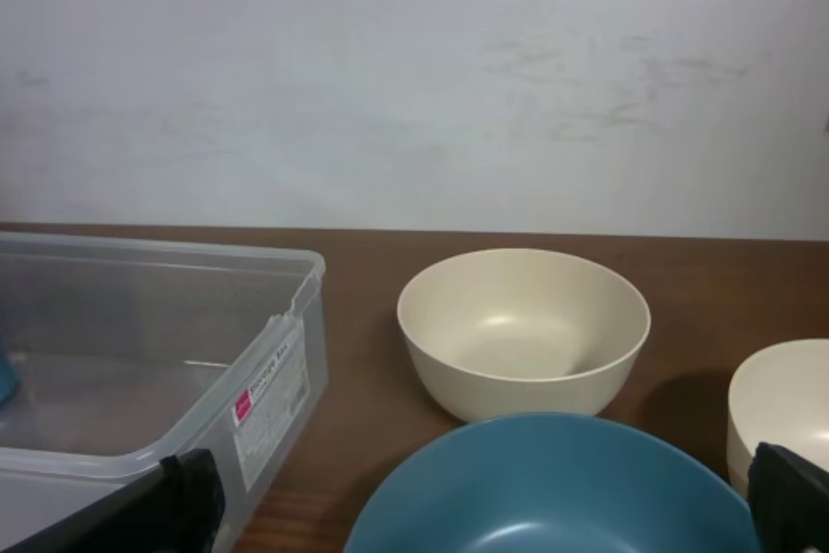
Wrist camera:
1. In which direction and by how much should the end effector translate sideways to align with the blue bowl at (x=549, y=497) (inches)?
That's 1.5 inches to the right.
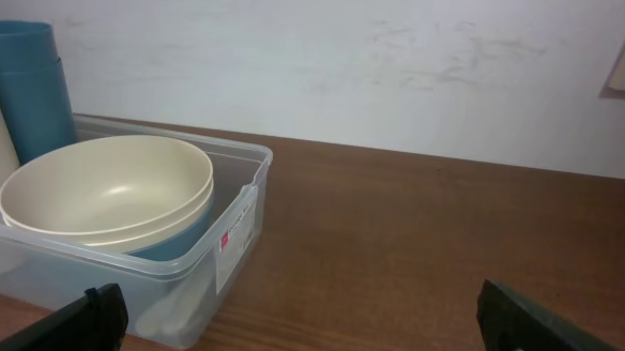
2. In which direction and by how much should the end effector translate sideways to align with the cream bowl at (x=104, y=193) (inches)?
That's 8.1 inches to the left.
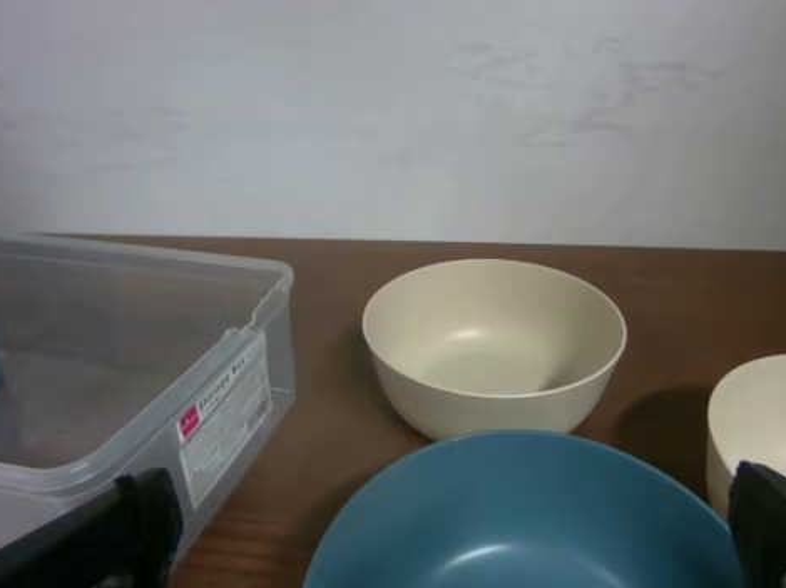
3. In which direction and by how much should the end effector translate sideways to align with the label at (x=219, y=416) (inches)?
That's 4.4 inches to the left.
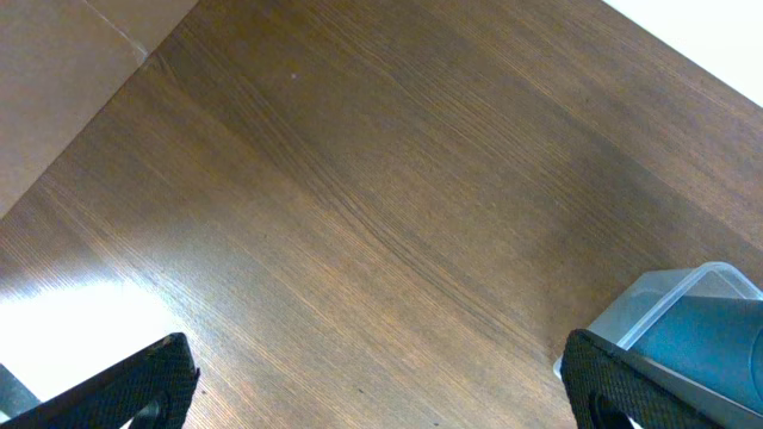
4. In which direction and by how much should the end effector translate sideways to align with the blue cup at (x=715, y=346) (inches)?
That's 10.0 inches to the right.
